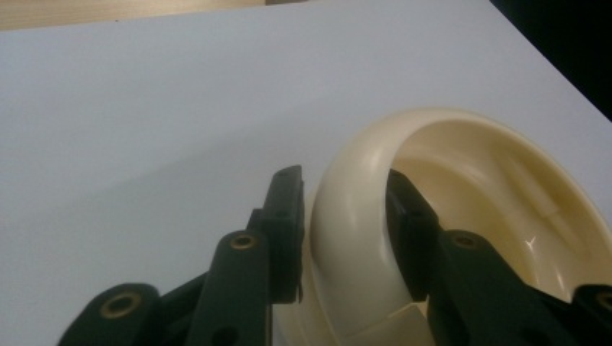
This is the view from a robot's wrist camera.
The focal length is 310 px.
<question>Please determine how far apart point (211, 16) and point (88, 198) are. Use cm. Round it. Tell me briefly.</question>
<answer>Just about 16 cm.</answer>
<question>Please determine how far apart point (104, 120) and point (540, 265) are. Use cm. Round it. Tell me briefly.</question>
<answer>Just about 21 cm.</answer>
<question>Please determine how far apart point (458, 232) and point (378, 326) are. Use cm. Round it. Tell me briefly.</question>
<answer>Just about 3 cm.</answer>
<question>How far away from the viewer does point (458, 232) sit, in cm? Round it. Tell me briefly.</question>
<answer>7 cm from the camera.</answer>
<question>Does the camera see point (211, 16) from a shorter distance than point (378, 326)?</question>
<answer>no</answer>
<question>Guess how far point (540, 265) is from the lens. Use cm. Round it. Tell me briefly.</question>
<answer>Point (540, 265) sits about 11 cm away.</answer>
